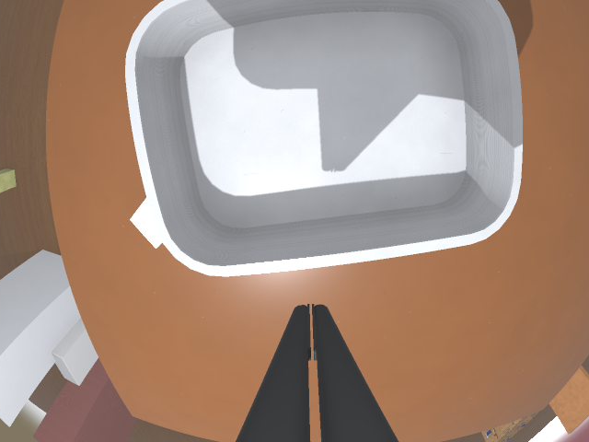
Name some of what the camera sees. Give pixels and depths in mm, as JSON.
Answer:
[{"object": "bin", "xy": [324, 129], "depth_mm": 163}]

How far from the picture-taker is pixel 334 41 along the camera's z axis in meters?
0.143

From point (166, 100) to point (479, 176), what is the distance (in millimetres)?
201

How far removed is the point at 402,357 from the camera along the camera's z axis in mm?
235

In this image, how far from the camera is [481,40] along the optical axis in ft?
0.352

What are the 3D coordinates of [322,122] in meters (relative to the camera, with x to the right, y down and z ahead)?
(0.017, -0.061, 0.162)

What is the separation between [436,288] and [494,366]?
18.9 centimetres

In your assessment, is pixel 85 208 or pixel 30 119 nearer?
pixel 85 208

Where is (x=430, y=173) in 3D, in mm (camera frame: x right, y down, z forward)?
(92, -33, 168)

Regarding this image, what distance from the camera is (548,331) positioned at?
0.227 meters

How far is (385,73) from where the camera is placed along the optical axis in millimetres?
147

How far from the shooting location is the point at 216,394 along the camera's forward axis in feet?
0.887

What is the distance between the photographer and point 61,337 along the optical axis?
0.886 metres

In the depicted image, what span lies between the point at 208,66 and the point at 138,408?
466 millimetres

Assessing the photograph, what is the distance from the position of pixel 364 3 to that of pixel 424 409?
0.434m

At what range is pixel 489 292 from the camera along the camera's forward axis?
20.5cm

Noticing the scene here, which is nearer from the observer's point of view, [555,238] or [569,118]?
[569,118]

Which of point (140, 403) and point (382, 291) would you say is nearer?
point (382, 291)
